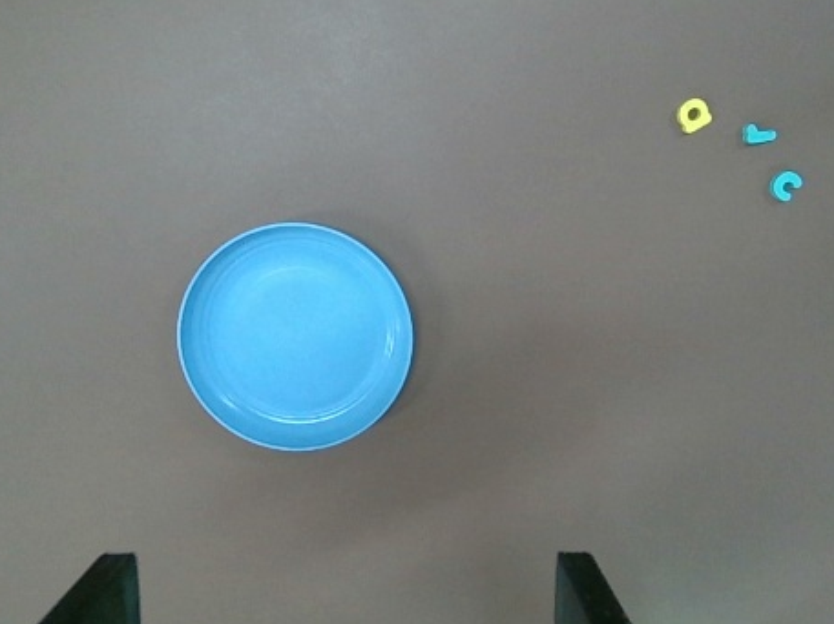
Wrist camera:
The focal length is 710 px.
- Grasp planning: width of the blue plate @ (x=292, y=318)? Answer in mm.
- 197 mm.
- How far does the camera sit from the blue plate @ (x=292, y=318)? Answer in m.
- 0.611 m.
